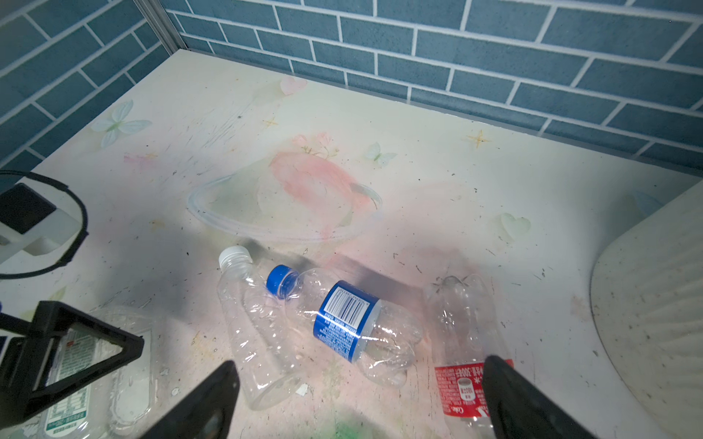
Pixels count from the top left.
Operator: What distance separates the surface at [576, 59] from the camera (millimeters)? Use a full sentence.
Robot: Relative to the camera, the surface at [576, 59] sits at a depth of 302 millimeters.
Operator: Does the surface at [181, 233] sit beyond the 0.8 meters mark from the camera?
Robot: No.
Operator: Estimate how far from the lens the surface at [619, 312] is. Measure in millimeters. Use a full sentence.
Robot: The surface at [619, 312] appears at a camera distance of 217 millimeters.
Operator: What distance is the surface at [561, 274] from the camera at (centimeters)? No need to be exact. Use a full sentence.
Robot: Looking through the camera, the surface at [561, 274] is about 27 centimeters away.
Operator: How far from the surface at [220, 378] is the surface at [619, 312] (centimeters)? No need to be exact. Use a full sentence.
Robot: In the real scene, the surface at [619, 312] and the surface at [220, 378] are separated by 31 centimeters, point to point.
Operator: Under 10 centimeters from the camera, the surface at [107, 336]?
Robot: No.
